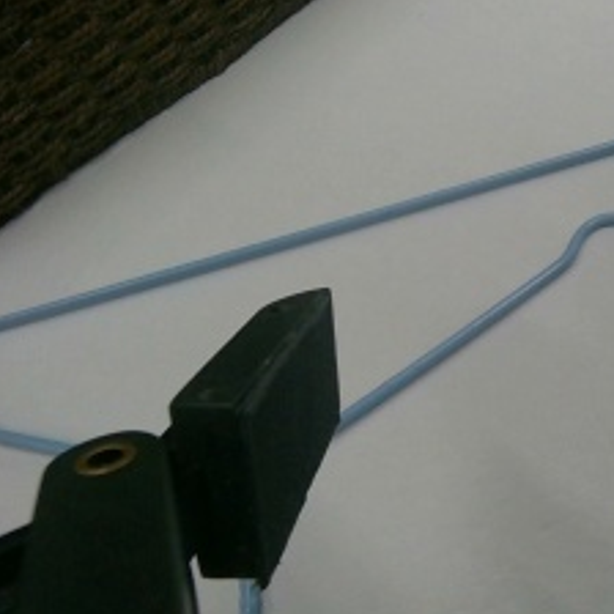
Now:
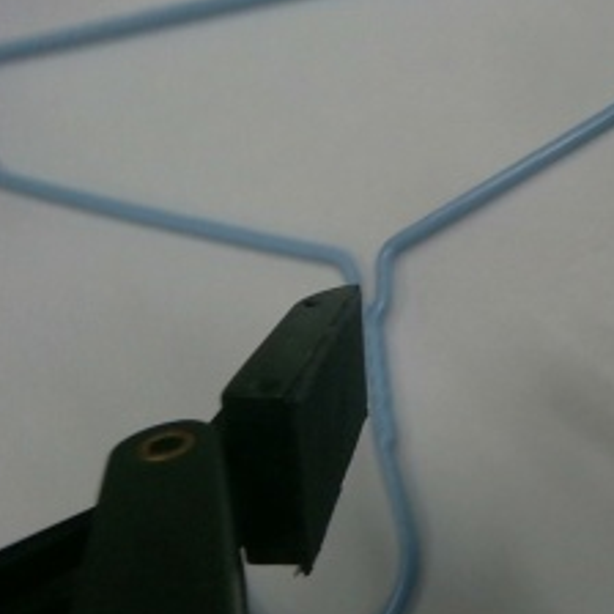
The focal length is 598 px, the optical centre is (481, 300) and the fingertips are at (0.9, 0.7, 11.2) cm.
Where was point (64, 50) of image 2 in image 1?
[42, 321]
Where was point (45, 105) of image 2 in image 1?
[19, 365]
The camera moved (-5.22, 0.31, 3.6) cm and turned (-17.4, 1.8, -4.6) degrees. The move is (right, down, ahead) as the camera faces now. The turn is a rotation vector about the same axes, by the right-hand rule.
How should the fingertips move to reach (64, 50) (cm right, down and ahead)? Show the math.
In image 1: (42, 321)
Lens distortion: small
Without the rotation = (42, 321) rotated by (17.4, -1.8, 4.6) degrees = (-2, 94)
Shift in x = -2 - 64 = -66 px
Pixels from centre = -2 - 481 = -483 px
Depth = (focal length · move right - pixels from centre · move ahead) / shift = (598 · (-5.22) - (-483) · 3.6) / (-66) = (-3121.56 - (-1738.8)) / (-66) = -1382.76 / (-66) = 21.0 cm
Right of the camera = (x - centre x) · depth / focal length = (64 - 481) · 21.0 / 598 = -14.6 cm
Down from the camera = (y - centre y) · depth / focal length = (50 - 300) · 21.0 / 598 = -8.8 cm
From the fingertips = (right, down, depth) - fingertips = (-14.6, -8.8, 21.0) - (0.9, 0.7, 11.2) = (-15.5, -9.5, 9.8) cm
Between the fingers? no
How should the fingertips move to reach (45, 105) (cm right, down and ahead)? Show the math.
In image 1: (19, 365)
Lens distortion: small
Without the rotation = (19, 365) rotated by (17.4, -1.8, 4.6) degrees = (-20, 141)
Shift in x = -20 - 45 = -65 px
Pixels from centre = -20 - 481 = -501 px
Depth = (focal length · move right - pixels from centre · move ahead) / shift = (598 · (-5.22) - (-501) · 3.6) / (-65) = (-3121.56 - (-1803.6)) / (-65) = -1317.96 / (-65) = 20.3 cm
Right of the camera ≈ -15.0 cm
Down from the camera ≈ -6.7 cm
From the fingertips = (right, down, depth) - fingertips = (-15.0, -6.7, 20.3) - (0.9, 0.7, 11.2) = (-15.9, -7.4, 9.1) cm
Between the fingers? no
